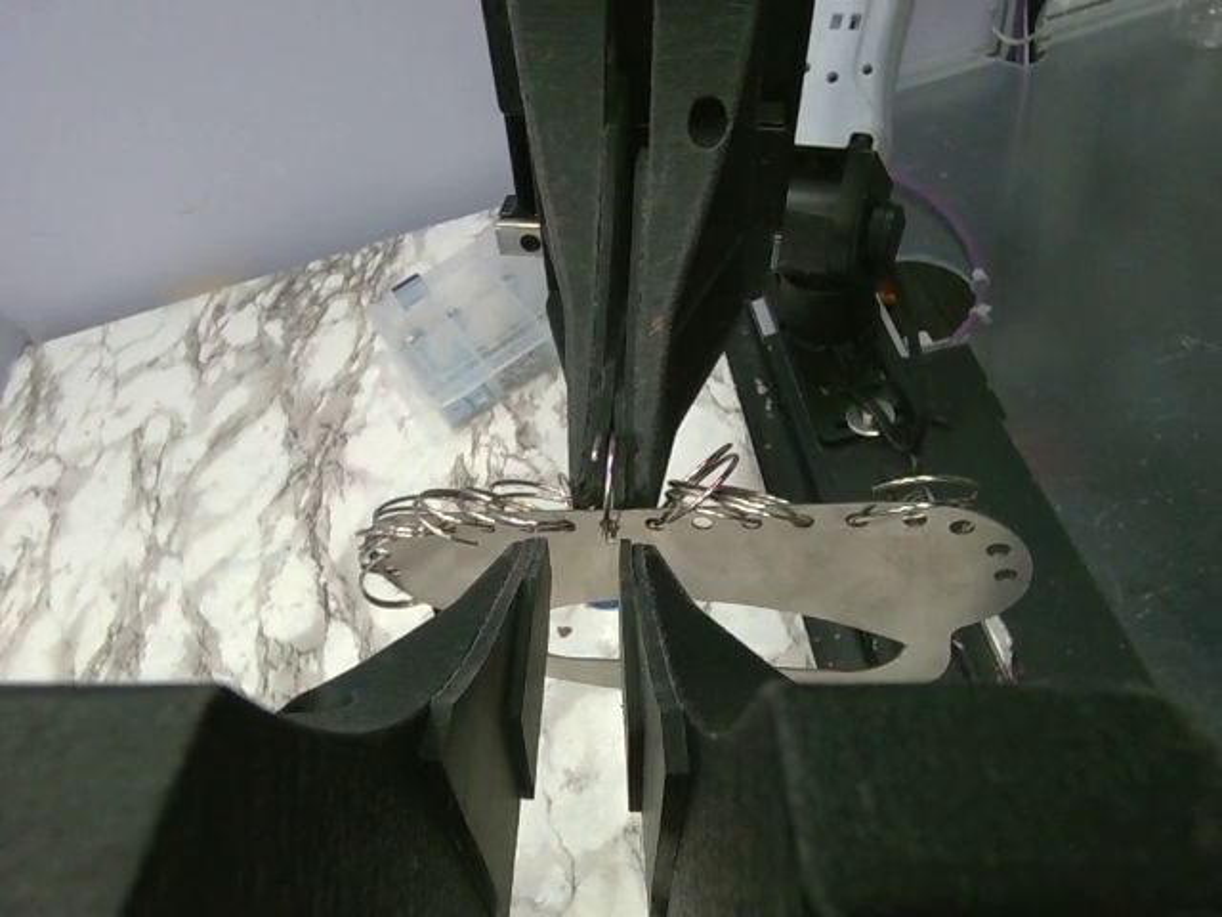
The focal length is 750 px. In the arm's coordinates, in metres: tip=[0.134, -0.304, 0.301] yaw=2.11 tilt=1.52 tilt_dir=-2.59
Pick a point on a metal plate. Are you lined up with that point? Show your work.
Metal plate: pixel (892, 577)
Going straight down, the gripper lands at: (755, 841)
Gap right in the image ≈ 0.061 m
Gap up in the image ≈ 0.002 m
Image right, in the arm's axes = (cos(yaw), sin(yaw)) = (cos(2.11), sin(2.11)) = (-0.513, 0.858)
Image up, in the arm's axes = (-sin(yaw), cos(yaw)) = (-0.858, -0.513)
Move = gap right × image right + gap up × image up = 0.061 × (-0.513, 0.858) + 0.002 × (-0.858, -0.513) = (-0.033, 0.051) m
Goal = tip + move = (0.134, -0.304) + (-0.033, 0.051) = (0.101, -0.253) m
Length of the move = √((-0.033)² + 0.051²) = 0.061 m
Lined up (within 0.02 m)? 0.061 ≥ 0.02, so no
